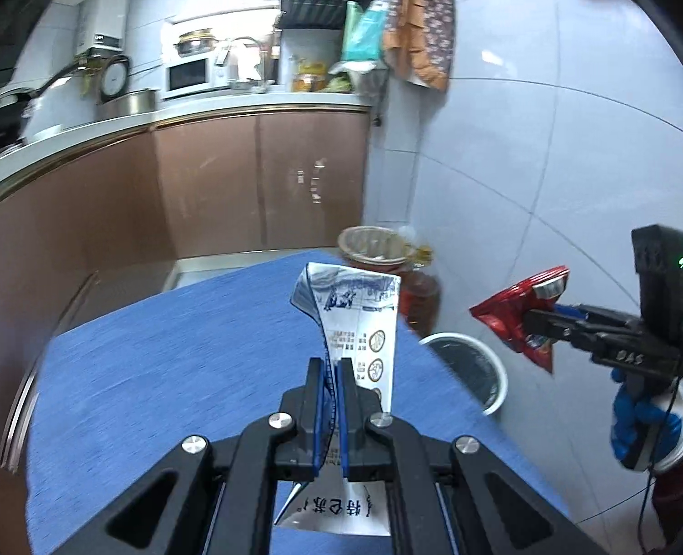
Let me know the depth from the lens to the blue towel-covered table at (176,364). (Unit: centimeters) The blue towel-covered table at (176,364) sits about 30.2 cm away.
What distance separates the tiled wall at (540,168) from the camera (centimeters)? 44.8 cm, roughly.
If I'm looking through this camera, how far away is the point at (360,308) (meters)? Roughly 0.126 m from the viewpoint.
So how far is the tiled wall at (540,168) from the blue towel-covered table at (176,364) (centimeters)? Straight line: 73.9 cm.
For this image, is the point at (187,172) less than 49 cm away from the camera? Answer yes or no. no
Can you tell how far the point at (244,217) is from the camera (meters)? The point at (244,217) sits about 1.166 m away.
